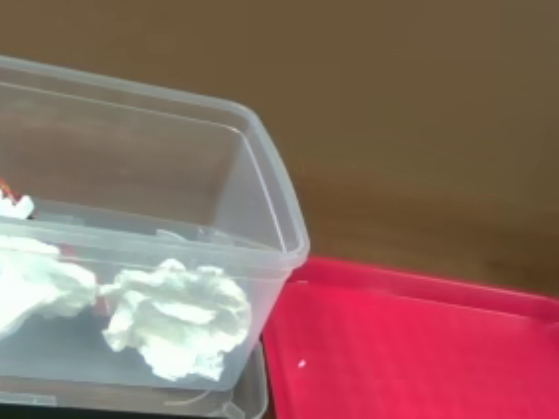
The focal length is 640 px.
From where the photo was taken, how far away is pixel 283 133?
0.607 m

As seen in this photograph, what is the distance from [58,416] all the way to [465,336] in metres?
0.297

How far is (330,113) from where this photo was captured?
60.6cm

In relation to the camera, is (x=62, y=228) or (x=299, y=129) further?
(x=299, y=129)

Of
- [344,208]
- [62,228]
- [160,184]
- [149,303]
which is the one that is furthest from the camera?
[344,208]

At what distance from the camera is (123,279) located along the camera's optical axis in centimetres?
27.3

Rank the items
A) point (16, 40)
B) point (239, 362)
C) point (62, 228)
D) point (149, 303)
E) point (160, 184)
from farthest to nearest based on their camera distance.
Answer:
point (16, 40) → point (160, 184) → point (239, 362) → point (149, 303) → point (62, 228)

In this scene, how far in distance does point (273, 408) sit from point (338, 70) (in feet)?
1.141

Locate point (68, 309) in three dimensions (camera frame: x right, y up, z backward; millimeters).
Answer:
(-94, -45, -280)

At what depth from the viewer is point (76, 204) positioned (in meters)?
0.432

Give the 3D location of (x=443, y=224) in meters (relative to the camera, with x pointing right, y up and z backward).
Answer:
(0.154, -0.014, -0.613)

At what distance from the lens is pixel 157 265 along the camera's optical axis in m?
0.271

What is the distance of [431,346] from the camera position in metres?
0.431

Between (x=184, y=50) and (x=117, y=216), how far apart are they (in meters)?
0.183

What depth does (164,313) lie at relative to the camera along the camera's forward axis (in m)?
0.297

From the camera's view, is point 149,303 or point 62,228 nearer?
point 62,228

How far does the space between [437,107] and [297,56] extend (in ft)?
0.490

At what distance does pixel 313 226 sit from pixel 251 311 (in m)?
0.236

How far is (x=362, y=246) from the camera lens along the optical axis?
1.725 feet

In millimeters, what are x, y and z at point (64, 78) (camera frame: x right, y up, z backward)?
(-133, 81, -390)

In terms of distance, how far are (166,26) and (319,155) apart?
187mm

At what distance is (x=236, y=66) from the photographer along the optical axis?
566 millimetres
